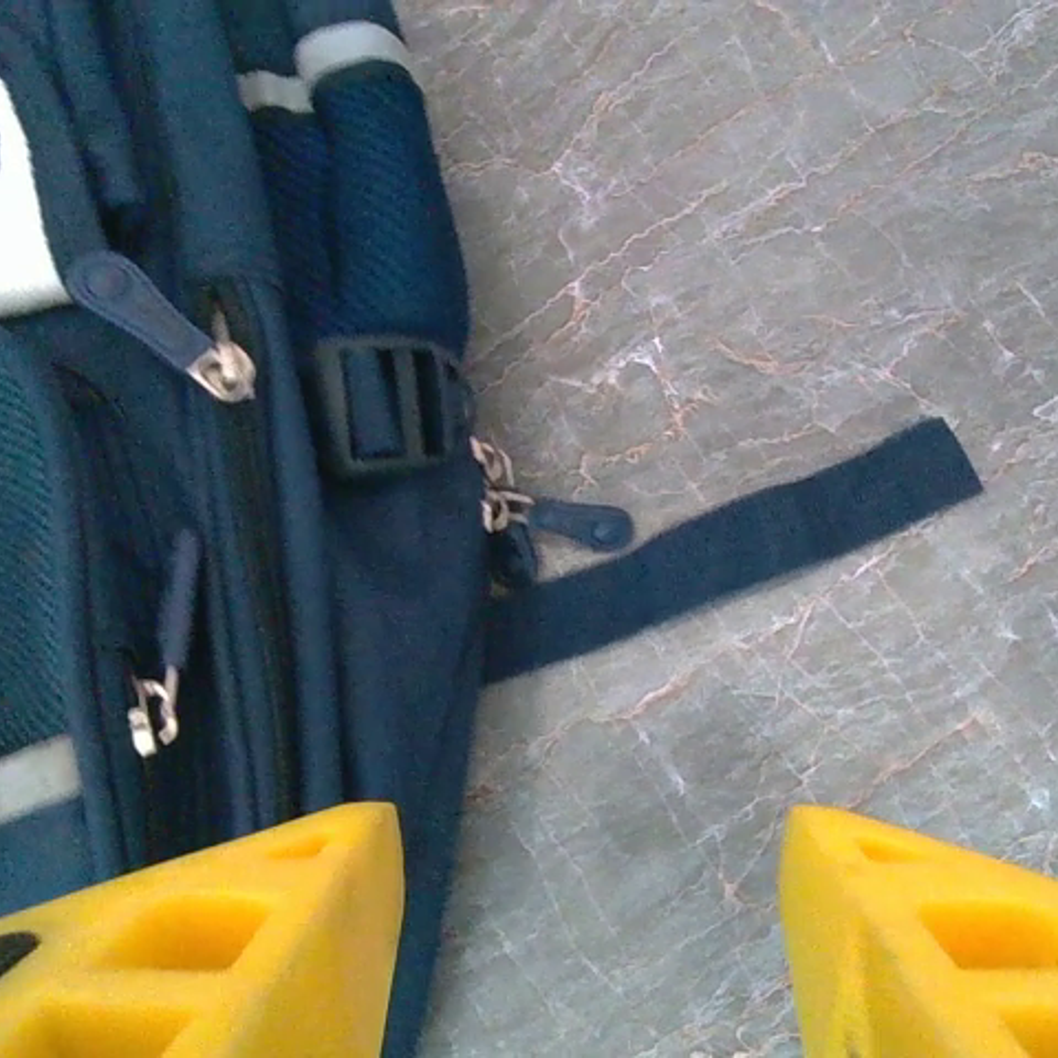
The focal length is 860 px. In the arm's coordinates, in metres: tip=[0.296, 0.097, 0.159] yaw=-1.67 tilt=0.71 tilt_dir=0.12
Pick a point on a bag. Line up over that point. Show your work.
Bag: pixel (9, 552)
Going straight down, the gripper lands at: (694, 778)
Offset right in the image ≈ -0.112 m
Offset up in the image ≈ 0.044 m
Image right, in the arm's axes = (cos(yaw), sin(yaw)) = (cos(-1.67), sin(-1.67)) = (-0.099, -0.995)
Image up, in the arm's axes = (-sin(yaw), cos(yaw)) = (0.995, -0.099)
Move = offset right × image right + offset up × image up = -0.112 × (-0.099, -0.995) + 0.044 × (0.995, -0.099) = (0.055, 0.107) m
Target = tip + move = (0.296, 0.097) + (0.055, 0.107) = (0.351, 0.204) m
Distance to move = √(0.055² + 0.107²) = 0.120 m
Lined up to begin with (within 0.02 m)? 0.120 ≥ 0.02, so no
